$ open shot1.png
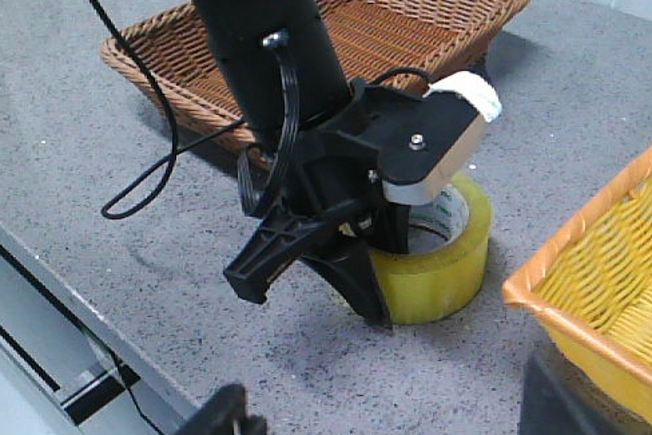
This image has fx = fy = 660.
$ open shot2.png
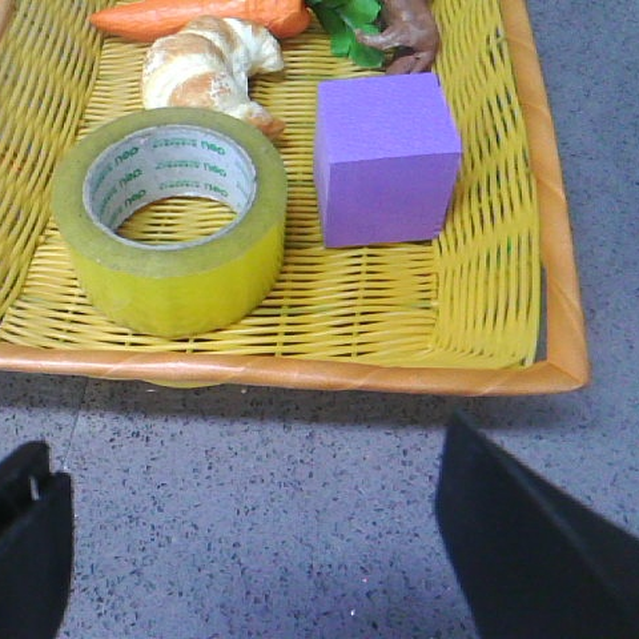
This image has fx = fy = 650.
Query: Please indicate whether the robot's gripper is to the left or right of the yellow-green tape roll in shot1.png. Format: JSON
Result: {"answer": "left"}
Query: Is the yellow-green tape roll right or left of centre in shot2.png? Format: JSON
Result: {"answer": "left"}
